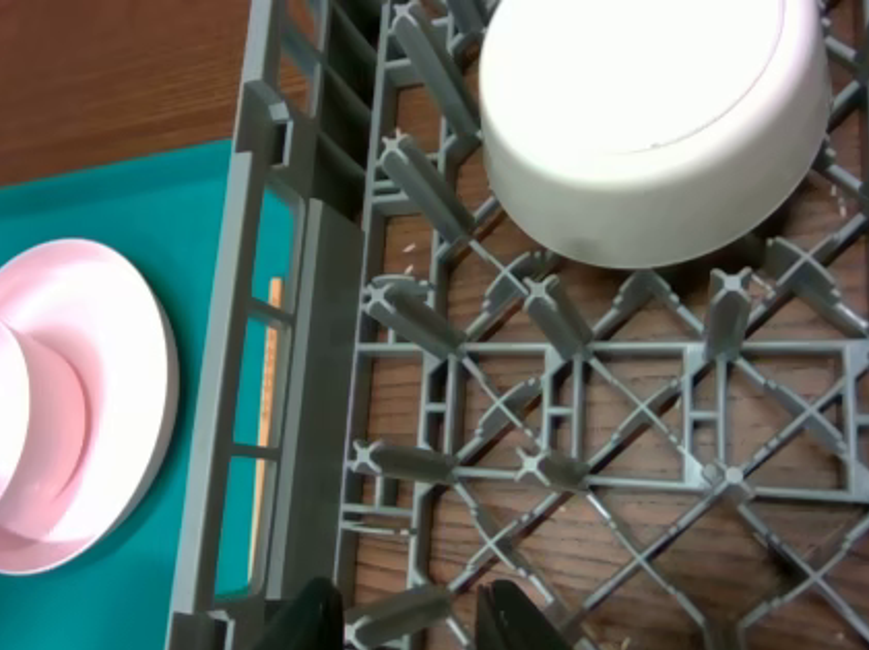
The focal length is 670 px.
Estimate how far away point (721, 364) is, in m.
0.24
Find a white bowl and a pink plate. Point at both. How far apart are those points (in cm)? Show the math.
White bowl: at (657, 95), depth ≈ 19.1 cm
Pink plate: at (67, 291), depth ≈ 39.4 cm
Offset across the image ≈ 27.4 cm
Depth offset = 39.4 − 19.1 = 20.3 cm
Straight-line distance = √(offset across the image² + depth offset²) = √(27.4² + 20.3²) = 34.1 cm
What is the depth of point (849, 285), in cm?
23.8
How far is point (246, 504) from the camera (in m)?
0.32
